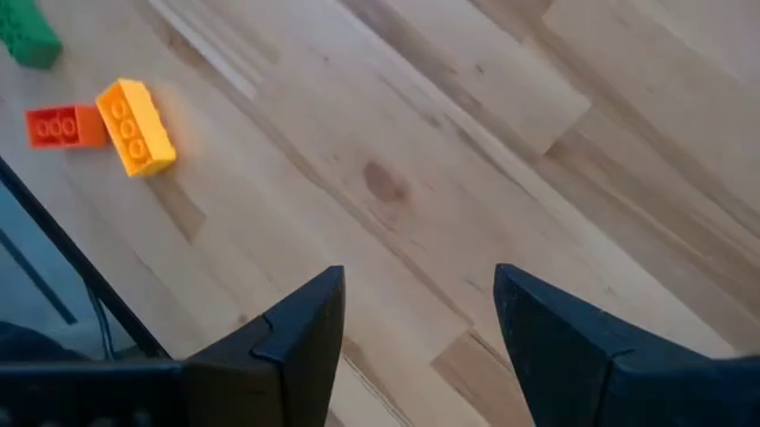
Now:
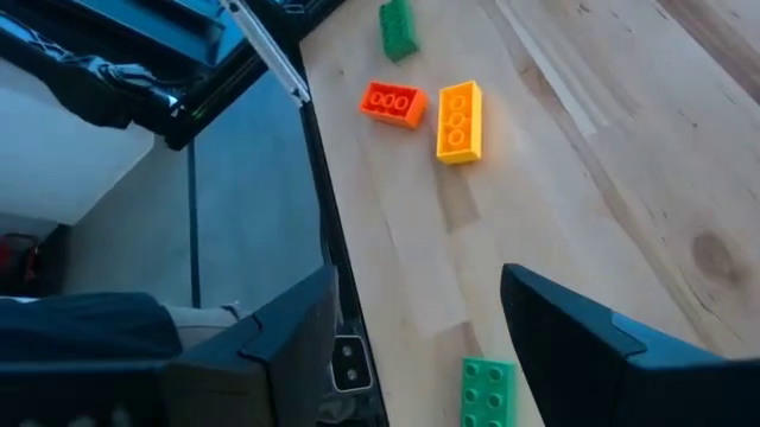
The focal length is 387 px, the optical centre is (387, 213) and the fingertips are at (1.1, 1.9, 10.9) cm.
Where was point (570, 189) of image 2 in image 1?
[260, 157]
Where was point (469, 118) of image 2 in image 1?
[136, 123]
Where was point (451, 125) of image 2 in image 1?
[126, 136]
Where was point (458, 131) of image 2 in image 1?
[135, 140]
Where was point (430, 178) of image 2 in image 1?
[148, 192]
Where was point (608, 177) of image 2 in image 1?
[283, 135]
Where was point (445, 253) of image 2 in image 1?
[196, 261]
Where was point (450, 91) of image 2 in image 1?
[106, 98]
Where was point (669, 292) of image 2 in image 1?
[364, 226]
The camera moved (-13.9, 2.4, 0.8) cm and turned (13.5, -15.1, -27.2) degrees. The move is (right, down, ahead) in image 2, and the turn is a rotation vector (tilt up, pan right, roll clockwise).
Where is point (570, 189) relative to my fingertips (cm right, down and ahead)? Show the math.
In image 1: (260, 157)
Lens distortion: small
Corrected for the turn = (260, 157) rotated by (-13.5, 15.1, 27.2) degrees = (380, 221)
Shift in x = 380 - 570 = -190 px
Pixels from centre = 380 - 387 = -7 px
Depth = (focal length · move right - pixels from centre · move ahead) / shift = (387 · (-13.9) - (-7) · 0.8) / (-190) = (-5379.3 - (-5.6)) / (-190) = -5373.7 / (-190) = 28.3 cm
Right of the camera = (x - centre x) · depth / focal length = (570 - 387) · 28.3 / 387 = 13.4 cm
Down from the camera = (y - centre y) · depth / focal length = (189 - 213) · 28.3 / 387 = -1.8 cm
Offset = (right, down, depth) - fingertips = (13.4, -1.8, 28.3) - (1.1, 1.9, 10.9) = (12.3, -3.7, 17.4) cm
Is that point where the fingertips would close? no
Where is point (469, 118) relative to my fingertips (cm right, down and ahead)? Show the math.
In image 1: (136, 123)
Lens distortion: small
Corrected for the turn = (136, 123) rotated by (-13.5, 15.1, 27.2) degrees = (304, 151)
Shift in x = 304 - 469 = -165 px
Pixels from centre = 304 - 387 = -83 px
Depth = (focal length · move right - pixels from centre · move ahead) / shift = (387 · (-13.9) - (-83) · 0.8) / (-165) = (-5379.3 - (-66.4)) / (-165) = -5312.9 / (-165) = 32.2 cm
Right of the camera = (x - centre x) · depth / focal length = (469 - 387) · 32.2 / 387 = 6.8 cm
Down from the camera = (y - centre y) · depth / focal length = (118 - 213) · 32.2 / 387 = -7.9 cm
Offset = (right, down, depth) - fingertips = (6.8, -7.9, 32.2) - (1.1, 1.9, 10.9) = (5.7, -9.8, 21.3) cm
Is that point where the fingertips would close? no
